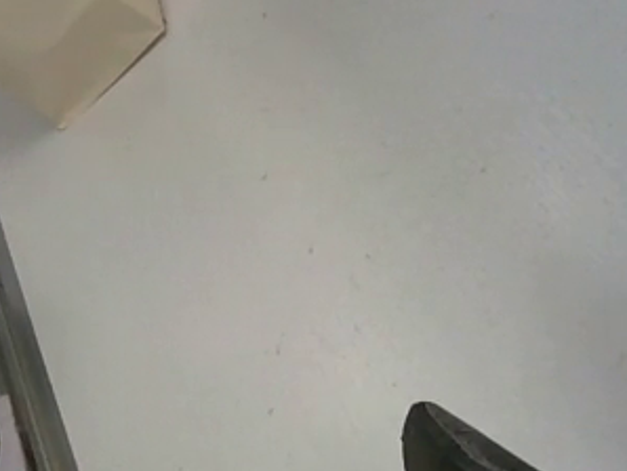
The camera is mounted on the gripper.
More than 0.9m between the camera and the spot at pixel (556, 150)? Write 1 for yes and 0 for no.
0
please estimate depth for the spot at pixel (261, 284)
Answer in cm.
~46.1cm
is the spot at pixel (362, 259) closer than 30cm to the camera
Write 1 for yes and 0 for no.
0
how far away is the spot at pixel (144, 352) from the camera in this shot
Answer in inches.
~19.5in
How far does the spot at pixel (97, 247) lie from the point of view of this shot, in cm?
~56.5cm
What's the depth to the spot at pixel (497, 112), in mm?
~417mm
